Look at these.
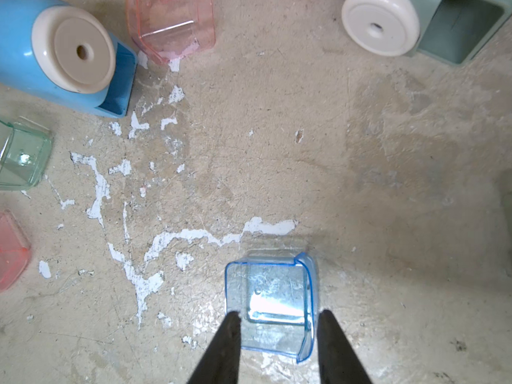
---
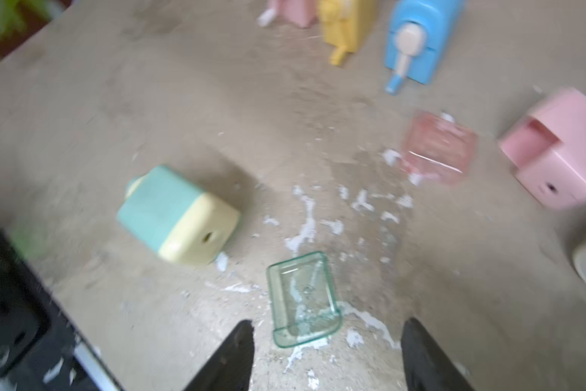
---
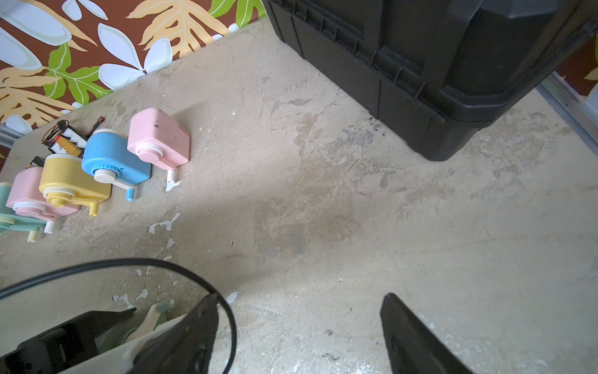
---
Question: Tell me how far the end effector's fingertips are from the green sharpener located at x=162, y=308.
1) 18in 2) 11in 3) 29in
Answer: 2)

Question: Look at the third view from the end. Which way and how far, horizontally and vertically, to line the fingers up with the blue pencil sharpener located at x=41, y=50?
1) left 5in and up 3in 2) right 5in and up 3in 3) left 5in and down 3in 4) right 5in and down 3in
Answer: 1)

